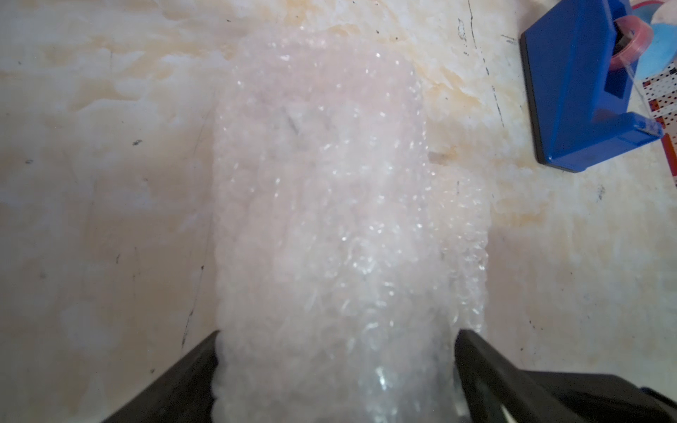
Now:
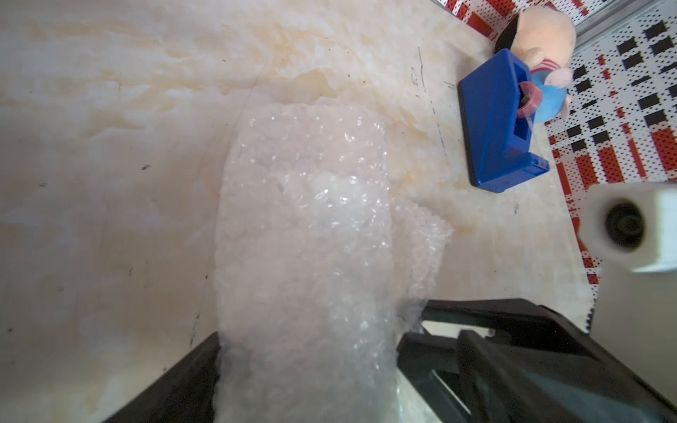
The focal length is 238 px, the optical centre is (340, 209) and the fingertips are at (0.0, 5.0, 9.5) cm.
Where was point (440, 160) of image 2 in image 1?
[495, 131]
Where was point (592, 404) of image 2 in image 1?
out of view
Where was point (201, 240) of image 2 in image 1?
[197, 224]
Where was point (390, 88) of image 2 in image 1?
[430, 45]
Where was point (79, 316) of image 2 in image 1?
[61, 306]
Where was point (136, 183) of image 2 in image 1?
[127, 160]
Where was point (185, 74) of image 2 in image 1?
[183, 38]
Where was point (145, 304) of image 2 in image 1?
[133, 296]
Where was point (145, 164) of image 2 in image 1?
[136, 139]
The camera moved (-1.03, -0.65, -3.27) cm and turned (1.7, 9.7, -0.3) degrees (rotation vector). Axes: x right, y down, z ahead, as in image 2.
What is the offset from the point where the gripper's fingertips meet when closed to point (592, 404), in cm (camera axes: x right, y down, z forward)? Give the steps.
In image 1: out of view, so can't triangulate
Estimated depth ≈ 8.0 cm
Right of the camera ≈ 8.6 cm
Down from the camera ≈ 6.2 cm
Offset = (right, down, depth) − fingertips = (8.6, 6.2, 8.0) − (0.0, 5.0, 9.5) = (8.6, 1.2, -1.5) cm
Between the fingers? no
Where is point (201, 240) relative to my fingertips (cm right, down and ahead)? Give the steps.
In image 1: (197, 224)
Lens distortion: small
Corrected for the turn = (197, 224) rotated by (-1.7, -9.7, 0.3) degrees = (135, 233)
Parallax in x = 135 − 201 = -66 px
Pixels from centre = 135 − 340 = -205 px
Depth = (focal length × move right − pixels from centre × move ahead) ÷ parallax = (238 × (-1.03) − (-205) × (-3.27)) ÷ (-66) = (-245.14 − 670.35) ÷ (-66) = -915.49 ÷ (-66) = 13.9 cm
Right of the camera = (x − centre x) × depth ÷ focal length = (201 − 340) × 13.9 ÷ 238 = -8.1 cm
Down from the camera = (y − centre y) × depth ÷ focal length = (240 − 209) × 13.9 ÷ 238 = 1.8 cm
Offset = (right, down, depth) − fingertips = (-8.1, 1.8, 13.9) − (0.0, 5.0, 9.5) = (-8.1, -3.2, 4.4) cm
Between the fingers? no
